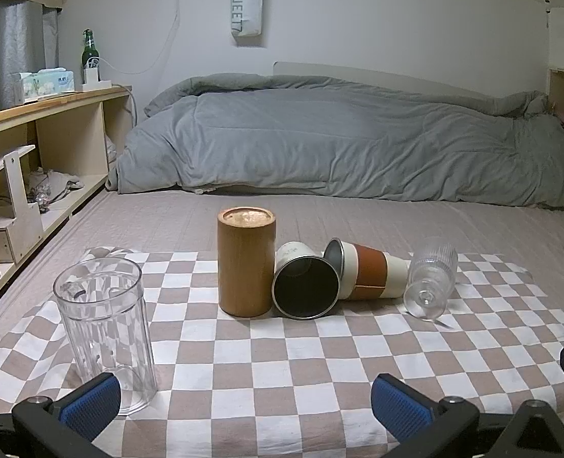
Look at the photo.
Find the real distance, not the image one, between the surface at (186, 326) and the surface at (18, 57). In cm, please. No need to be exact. 120
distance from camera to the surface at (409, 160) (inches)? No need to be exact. 49
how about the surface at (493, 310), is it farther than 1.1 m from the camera no
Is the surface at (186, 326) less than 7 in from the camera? no
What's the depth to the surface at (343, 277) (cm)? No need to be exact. 47
